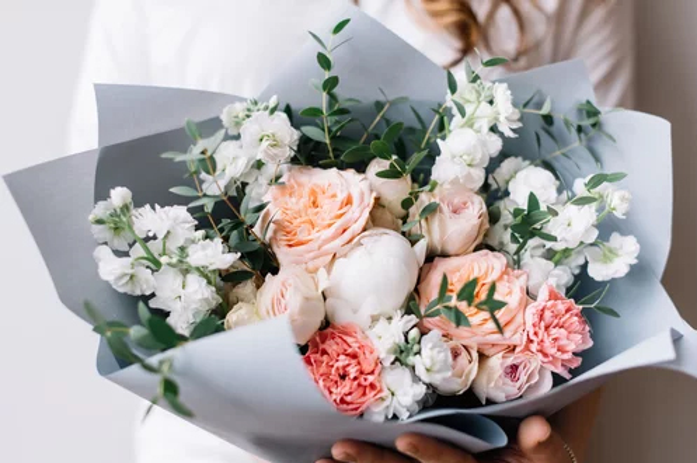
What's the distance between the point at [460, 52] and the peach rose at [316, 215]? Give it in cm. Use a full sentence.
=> The estimated distance from the peach rose at [316, 215] to the point at [460, 52] is 25.8 cm.
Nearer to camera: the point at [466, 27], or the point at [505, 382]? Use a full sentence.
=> Between the point at [466, 27] and the point at [505, 382], the one more in the foreground is the point at [505, 382].
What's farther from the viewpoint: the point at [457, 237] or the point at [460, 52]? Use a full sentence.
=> Of the point at [457, 237] and the point at [460, 52], the one with the larger depth is the point at [460, 52].
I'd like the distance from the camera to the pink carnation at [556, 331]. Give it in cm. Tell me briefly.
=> The depth of the pink carnation at [556, 331] is 77.3 cm.
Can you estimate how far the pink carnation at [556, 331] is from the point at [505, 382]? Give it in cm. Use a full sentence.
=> The distance of the point at [505, 382] from the pink carnation at [556, 331] is about 4.5 cm.
